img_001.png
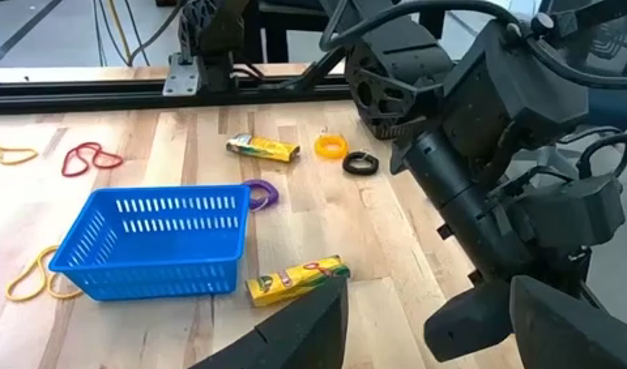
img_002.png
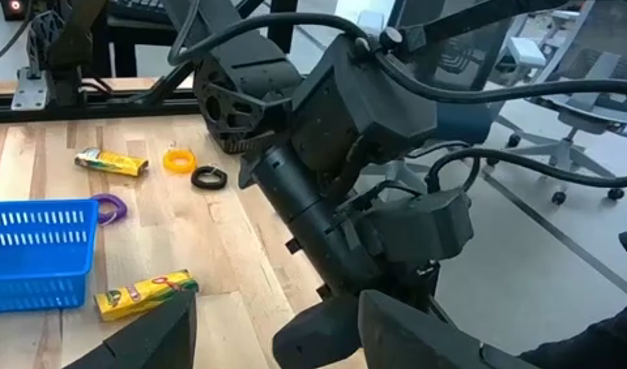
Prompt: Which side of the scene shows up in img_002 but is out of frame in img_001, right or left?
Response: Right.

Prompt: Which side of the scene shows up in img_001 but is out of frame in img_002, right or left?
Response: Left.

